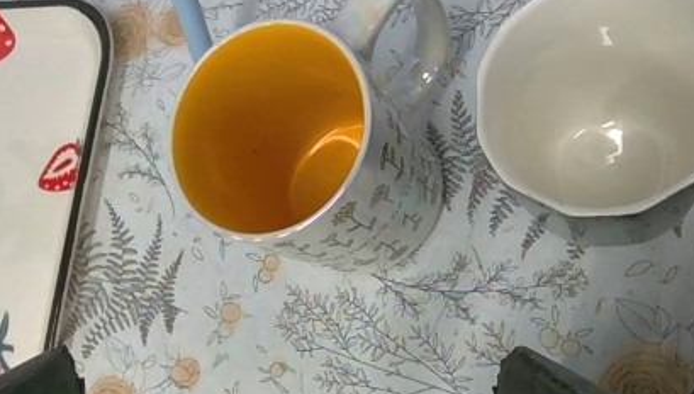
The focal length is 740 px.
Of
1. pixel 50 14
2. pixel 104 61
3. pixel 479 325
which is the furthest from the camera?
pixel 50 14

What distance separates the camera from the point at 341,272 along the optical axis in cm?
38.5

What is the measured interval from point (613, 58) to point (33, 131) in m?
0.362

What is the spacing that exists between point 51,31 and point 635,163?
369 millimetres

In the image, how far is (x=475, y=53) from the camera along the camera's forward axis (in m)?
0.386

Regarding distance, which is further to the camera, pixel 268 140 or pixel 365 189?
pixel 268 140

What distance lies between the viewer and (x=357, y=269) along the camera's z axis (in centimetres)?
35.9

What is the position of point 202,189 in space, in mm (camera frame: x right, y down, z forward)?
(-59, -3, 298)

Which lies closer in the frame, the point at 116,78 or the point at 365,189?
the point at 365,189

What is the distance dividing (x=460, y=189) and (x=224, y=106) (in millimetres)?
128

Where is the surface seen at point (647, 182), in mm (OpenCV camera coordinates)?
(132, -5, 336)

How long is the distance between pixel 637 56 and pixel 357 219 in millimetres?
117

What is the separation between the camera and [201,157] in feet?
0.999

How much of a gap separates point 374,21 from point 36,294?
0.290 metres

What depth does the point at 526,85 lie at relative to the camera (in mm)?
286

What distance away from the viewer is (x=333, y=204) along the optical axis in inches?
10.41

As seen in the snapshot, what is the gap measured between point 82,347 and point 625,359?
305 mm

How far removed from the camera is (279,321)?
1.284ft

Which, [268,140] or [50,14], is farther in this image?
[50,14]

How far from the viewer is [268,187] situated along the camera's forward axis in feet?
1.187

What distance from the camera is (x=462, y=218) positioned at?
369mm

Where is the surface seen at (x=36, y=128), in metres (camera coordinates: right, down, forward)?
(-0.206, -0.045, 0.478)

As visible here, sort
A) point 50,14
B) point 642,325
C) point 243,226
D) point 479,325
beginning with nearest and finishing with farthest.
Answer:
point 243,226 → point 642,325 → point 479,325 → point 50,14
